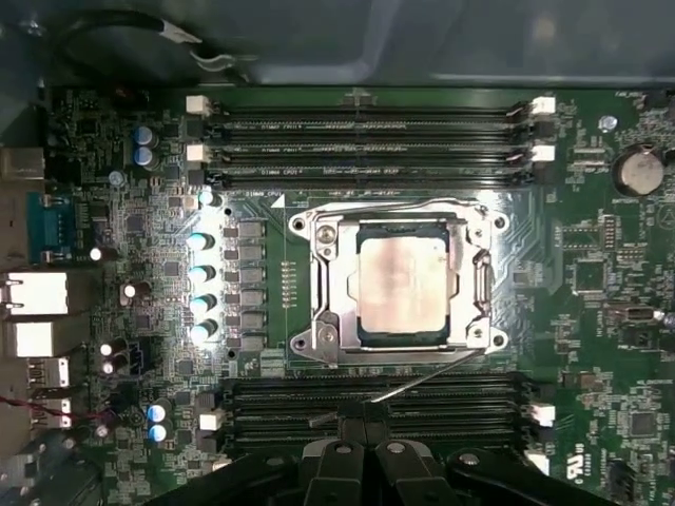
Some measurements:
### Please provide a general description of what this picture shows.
The picture shows an overhead view of a green computer circuit board with a processor in its socket, long dark memory slots on two sides of it, and a dark gripper at the bottom edge.

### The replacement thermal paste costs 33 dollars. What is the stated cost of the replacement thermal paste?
The stated cost of the replacement thermal paste is 33 dollars.

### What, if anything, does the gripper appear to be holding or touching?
Apparently a thin metal lever

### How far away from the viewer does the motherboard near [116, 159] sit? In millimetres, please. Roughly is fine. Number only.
191

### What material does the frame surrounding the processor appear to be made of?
Silver-coloured metal

